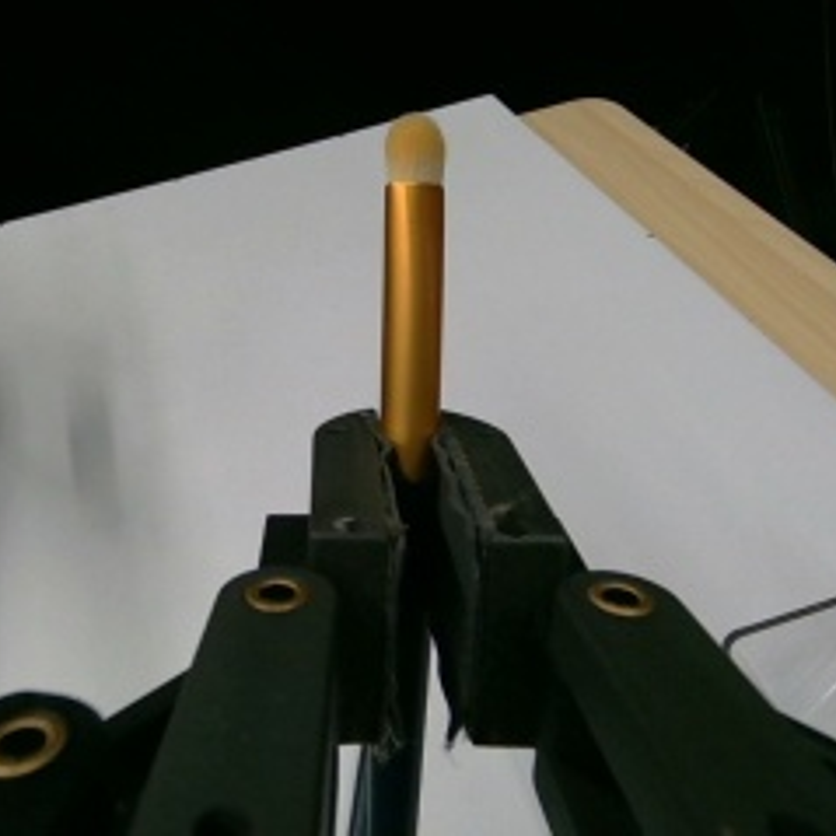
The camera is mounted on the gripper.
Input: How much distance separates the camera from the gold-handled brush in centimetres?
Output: 9.2 cm
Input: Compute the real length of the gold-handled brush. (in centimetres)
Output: 4.5 cm
